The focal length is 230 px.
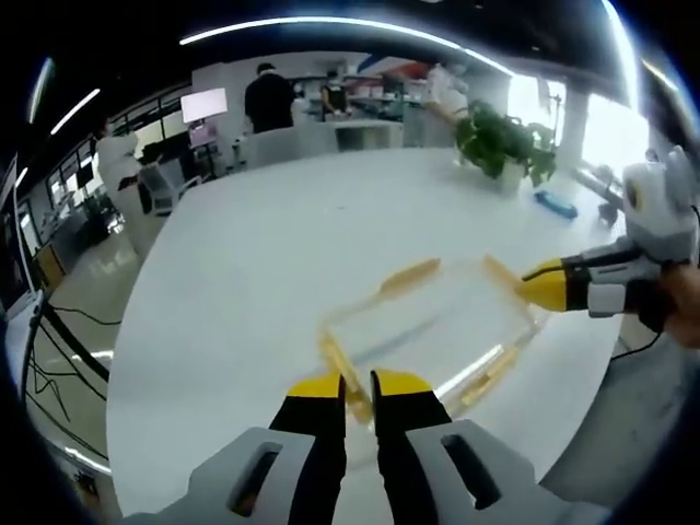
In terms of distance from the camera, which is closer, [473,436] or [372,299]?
[473,436]

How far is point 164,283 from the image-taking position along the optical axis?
338 mm

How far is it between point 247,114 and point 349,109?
2.06 metres

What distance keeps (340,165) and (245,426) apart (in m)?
0.88

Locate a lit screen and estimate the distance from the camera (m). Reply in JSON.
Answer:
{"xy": [203, 105], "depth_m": 1.592}

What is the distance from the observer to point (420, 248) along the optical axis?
0.39m

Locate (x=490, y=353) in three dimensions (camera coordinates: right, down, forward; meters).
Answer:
(0.158, 0.105, 0.226)

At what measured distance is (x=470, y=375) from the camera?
8.22 inches

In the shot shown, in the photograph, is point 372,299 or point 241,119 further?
point 241,119

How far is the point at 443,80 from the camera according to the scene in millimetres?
1097

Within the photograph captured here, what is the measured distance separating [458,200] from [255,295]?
0.54m

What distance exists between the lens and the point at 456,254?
1.240 ft

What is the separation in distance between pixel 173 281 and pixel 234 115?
390.1cm

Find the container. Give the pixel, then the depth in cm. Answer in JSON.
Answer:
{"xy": [427, 324], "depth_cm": 26.9}

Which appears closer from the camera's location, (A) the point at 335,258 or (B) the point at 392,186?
(A) the point at 335,258

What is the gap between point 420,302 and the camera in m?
0.30

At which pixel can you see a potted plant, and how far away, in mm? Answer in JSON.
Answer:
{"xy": [501, 140], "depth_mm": 522}

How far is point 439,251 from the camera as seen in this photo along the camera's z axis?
0.39m

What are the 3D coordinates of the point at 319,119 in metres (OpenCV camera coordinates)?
(-0.614, -2.436, 3.325)

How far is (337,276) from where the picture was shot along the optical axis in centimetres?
34.4

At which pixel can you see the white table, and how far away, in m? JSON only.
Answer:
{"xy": [273, 241], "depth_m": 0.429}
